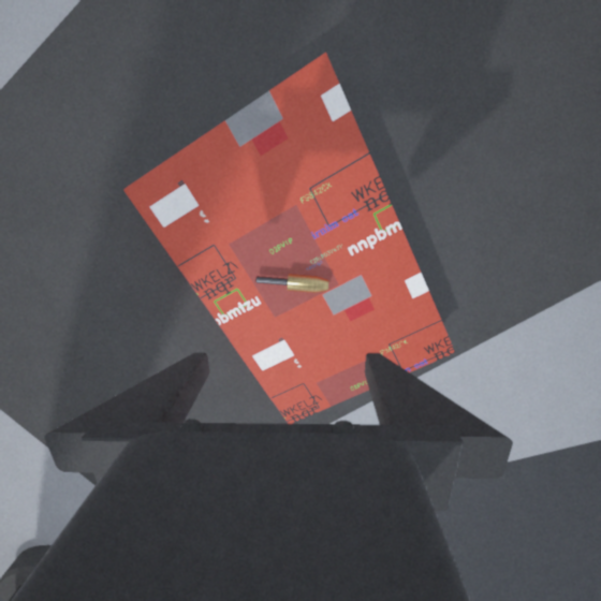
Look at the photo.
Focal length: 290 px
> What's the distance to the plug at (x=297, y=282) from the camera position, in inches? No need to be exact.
It's about 6 in away.
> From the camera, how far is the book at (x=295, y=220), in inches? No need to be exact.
I'd say 6 in.
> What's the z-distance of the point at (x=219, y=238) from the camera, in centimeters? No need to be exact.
It's 16 cm away.
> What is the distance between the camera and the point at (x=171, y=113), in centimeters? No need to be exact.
Around 16 cm.
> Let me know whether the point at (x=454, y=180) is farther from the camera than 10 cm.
yes
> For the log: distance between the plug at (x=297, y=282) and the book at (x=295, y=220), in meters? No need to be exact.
My estimate is 0.03 m.
